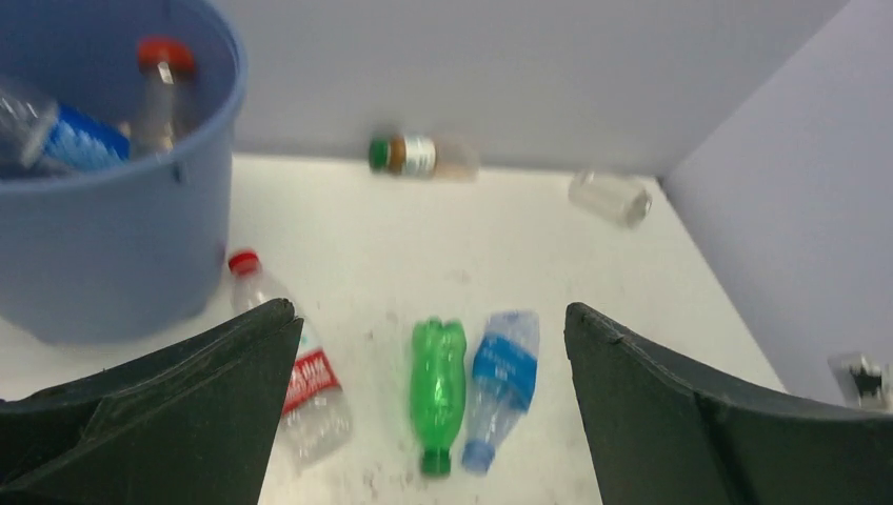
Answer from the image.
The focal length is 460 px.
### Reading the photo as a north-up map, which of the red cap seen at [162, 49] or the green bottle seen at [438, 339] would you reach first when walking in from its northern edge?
the red cap

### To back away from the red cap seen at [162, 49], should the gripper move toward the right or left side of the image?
right

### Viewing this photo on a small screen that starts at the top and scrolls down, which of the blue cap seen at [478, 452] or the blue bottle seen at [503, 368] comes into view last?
the blue cap

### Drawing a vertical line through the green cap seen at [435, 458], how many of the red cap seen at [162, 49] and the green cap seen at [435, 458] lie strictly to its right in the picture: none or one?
none

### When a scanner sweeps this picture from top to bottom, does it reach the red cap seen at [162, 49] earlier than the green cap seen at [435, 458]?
yes

